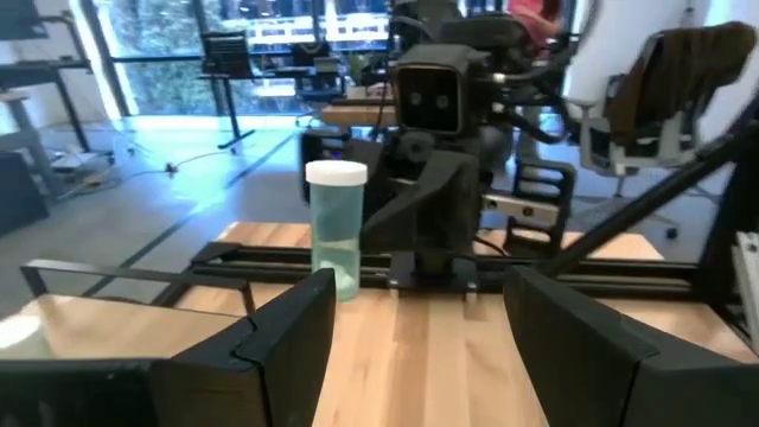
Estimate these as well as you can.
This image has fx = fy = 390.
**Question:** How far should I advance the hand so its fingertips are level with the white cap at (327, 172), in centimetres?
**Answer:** 6.0cm

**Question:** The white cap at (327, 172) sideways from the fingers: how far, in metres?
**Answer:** left: 0.033m

